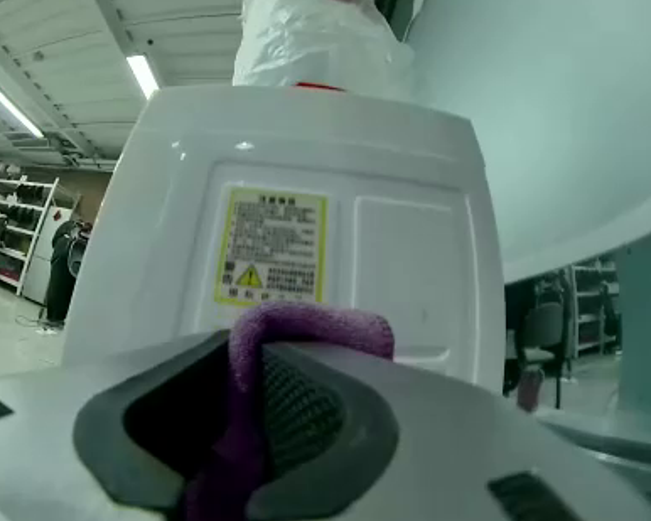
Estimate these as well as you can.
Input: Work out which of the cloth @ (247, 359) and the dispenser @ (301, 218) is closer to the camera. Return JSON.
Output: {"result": "cloth"}
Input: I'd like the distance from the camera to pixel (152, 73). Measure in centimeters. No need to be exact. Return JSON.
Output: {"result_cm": 150}
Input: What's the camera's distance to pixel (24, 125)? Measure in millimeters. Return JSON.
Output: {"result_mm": 1625}
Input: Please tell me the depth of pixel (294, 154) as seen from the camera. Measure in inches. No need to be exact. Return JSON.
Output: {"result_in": 6}
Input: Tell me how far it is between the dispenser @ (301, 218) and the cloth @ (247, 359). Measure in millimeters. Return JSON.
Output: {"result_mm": 80}
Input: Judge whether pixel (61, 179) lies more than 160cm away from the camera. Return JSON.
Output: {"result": true}
